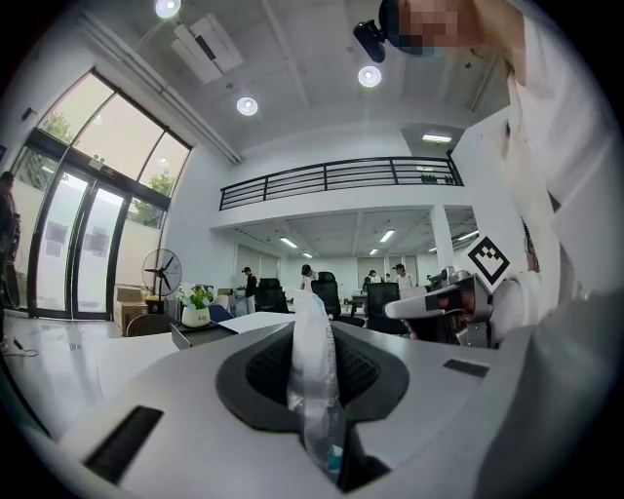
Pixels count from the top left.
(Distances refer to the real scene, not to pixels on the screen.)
the point at <291, 211> ↔ the point at <237, 259> distance	287 cm.
direct distance the point at <200, 186>–the point at <393, 285>	489 cm.
the point at <251, 234> distance from viewpoint	506 cm.
the point at <200, 186> observed depth	326 cm.
foreground pick, the point at <291, 211> vs the point at <214, 197>	The point at <291, 211>.
3D distance between the point at <368, 154> and the point at <251, 234>	441 cm.
the point at <368, 154> depth	304 cm.
